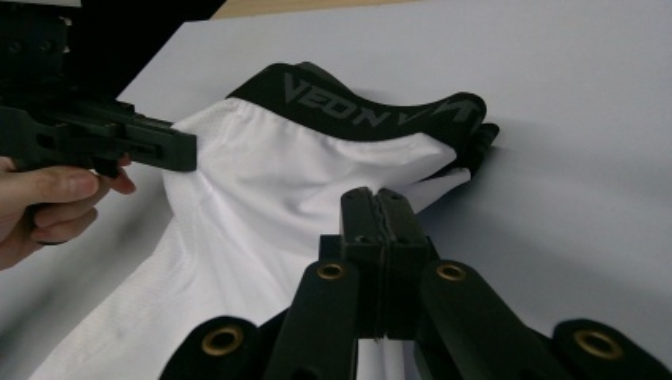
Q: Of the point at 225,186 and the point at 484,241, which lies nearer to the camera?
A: The point at 484,241.
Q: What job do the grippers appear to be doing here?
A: They seem to be handling a white garment, perhaps to straighten or fold it.
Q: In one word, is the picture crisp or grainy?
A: Grainy
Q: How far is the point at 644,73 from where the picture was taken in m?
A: 0.155 metres.
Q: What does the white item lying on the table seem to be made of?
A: Soft, thin fabric
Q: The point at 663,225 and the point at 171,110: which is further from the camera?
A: The point at 171,110.
